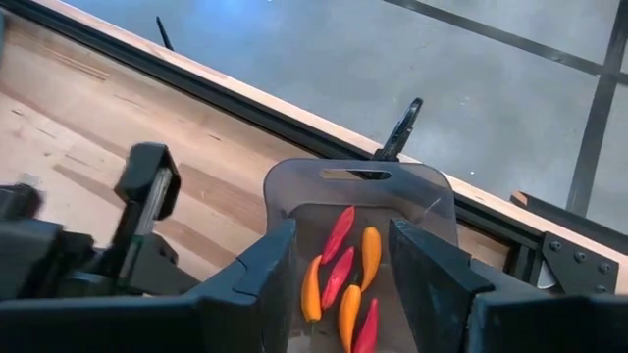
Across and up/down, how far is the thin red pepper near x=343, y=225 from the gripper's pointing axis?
The gripper should go 0.010 meters right and 0.088 meters down.
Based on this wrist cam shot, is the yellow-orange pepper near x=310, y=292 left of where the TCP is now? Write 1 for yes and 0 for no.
1
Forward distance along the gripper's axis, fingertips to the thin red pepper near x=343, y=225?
I'd say 0.162 meters.
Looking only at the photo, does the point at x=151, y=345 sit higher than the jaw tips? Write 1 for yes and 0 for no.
0.
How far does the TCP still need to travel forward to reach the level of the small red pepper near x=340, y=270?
Roughly 0.135 meters ahead of the tips.
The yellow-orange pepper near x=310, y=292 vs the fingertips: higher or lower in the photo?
In the photo, the yellow-orange pepper near x=310, y=292 appears lower than the fingertips.
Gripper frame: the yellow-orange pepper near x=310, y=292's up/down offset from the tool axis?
Estimate: 0.130 meters down.
